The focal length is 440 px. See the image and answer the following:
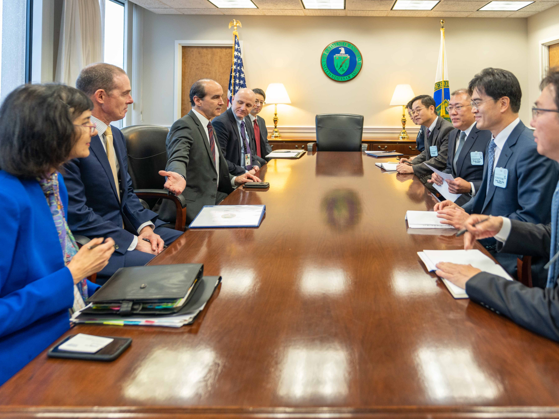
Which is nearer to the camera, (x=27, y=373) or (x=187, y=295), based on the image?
(x=27, y=373)

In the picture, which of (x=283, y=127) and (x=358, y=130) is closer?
(x=358, y=130)

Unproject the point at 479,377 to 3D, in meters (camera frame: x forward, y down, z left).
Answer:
(0.76, 0.29, -0.35)

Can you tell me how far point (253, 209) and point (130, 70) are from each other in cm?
608

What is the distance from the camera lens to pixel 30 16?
4.82 m

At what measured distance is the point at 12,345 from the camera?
1.05m

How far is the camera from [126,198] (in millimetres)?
2316

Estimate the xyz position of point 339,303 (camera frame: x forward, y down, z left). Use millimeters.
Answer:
(1070, 228, -146)

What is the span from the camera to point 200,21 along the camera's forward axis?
7.53m

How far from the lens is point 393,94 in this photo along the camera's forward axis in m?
7.48

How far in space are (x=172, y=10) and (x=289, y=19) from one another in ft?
6.36

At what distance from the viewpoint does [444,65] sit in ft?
23.2

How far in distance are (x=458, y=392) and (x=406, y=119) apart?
7426mm

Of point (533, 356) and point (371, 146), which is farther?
point (371, 146)

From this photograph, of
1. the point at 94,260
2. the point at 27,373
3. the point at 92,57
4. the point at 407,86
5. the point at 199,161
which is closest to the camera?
the point at 27,373

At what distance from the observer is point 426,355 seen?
84 cm

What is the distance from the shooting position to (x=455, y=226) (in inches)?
68.4

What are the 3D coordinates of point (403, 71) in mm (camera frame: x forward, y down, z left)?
(7535, -2360, -2128)

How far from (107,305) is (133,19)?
290 inches

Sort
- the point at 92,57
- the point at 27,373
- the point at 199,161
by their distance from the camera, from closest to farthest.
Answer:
the point at 27,373 < the point at 199,161 < the point at 92,57

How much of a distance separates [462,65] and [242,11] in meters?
3.80

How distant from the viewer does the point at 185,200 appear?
2.68m

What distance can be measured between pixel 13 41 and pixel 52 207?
163 inches
